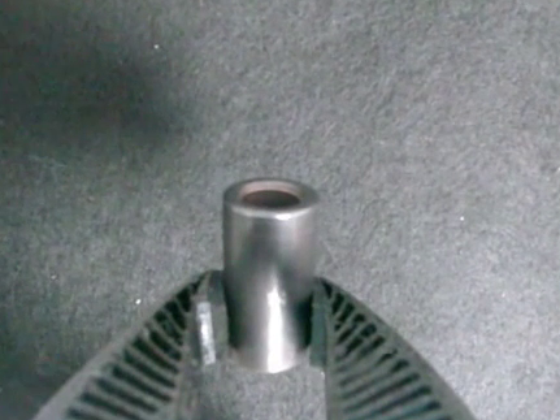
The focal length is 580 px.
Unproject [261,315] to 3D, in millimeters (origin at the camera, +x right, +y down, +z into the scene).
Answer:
(-4, 22, 121)

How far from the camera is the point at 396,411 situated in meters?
0.090

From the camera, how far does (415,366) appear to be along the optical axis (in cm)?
9.9

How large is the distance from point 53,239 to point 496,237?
146 mm

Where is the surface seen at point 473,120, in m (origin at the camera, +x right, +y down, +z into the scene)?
(0.063, -0.029, 0.188)

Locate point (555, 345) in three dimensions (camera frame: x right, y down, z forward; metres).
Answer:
(0.094, 0.046, 0.197)

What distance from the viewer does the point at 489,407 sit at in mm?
200

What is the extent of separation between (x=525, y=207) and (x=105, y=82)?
142 mm

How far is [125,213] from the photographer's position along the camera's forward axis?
0.194 m

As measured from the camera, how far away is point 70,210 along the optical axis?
19.4 centimetres

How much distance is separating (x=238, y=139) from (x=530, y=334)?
0.118 m

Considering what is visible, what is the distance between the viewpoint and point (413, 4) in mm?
184

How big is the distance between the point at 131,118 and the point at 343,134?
0.223 ft

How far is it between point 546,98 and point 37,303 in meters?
0.180

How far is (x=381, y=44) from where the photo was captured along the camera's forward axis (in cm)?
18.5

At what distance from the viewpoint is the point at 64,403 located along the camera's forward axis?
0.090 meters

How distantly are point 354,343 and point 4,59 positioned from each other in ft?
0.483

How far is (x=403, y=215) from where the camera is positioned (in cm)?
19.2
